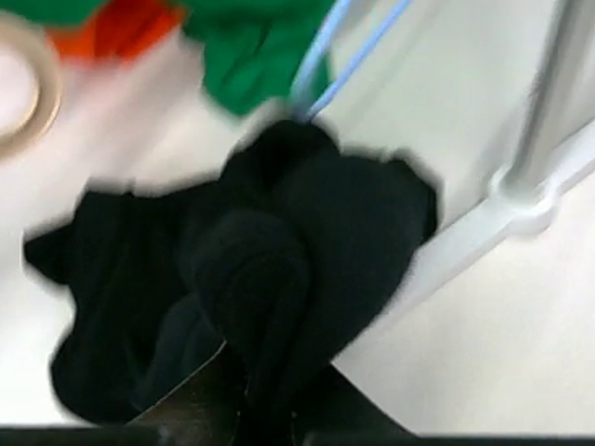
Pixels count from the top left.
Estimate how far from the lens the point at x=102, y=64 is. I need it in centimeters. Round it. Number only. 69
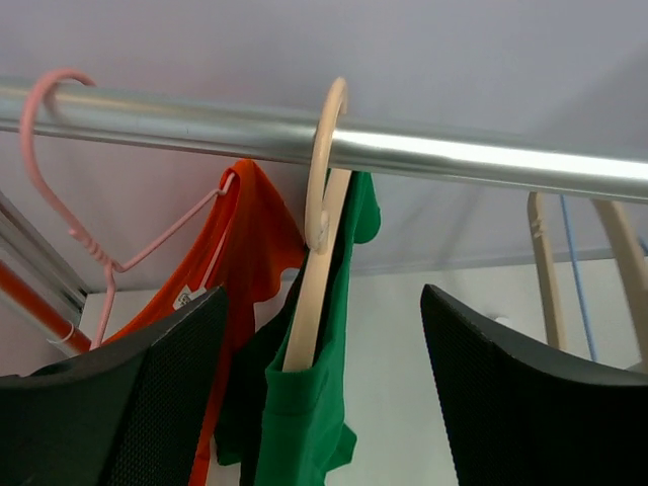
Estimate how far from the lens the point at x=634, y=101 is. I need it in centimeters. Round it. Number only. 47
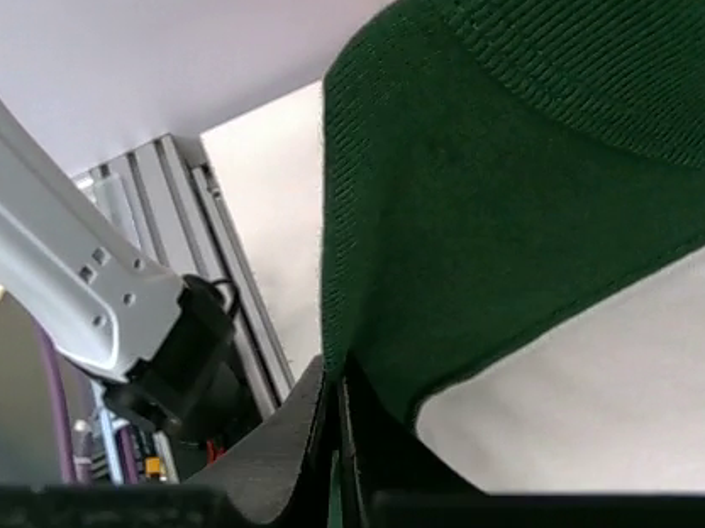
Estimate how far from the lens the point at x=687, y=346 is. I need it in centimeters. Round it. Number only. 36
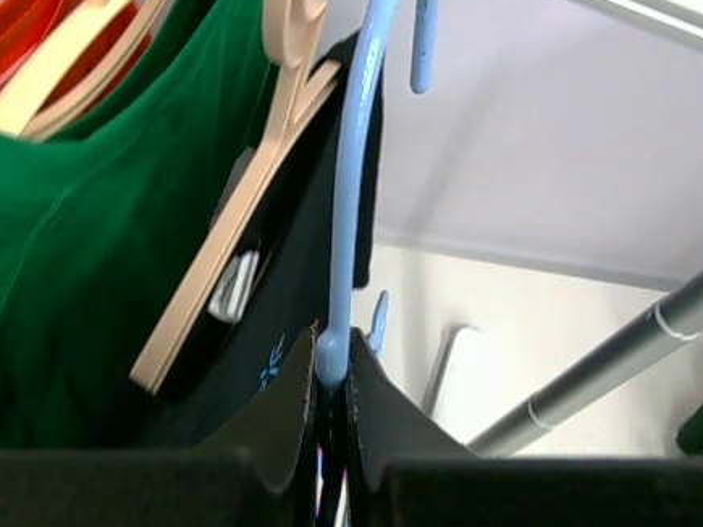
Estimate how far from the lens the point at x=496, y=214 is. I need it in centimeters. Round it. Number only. 72
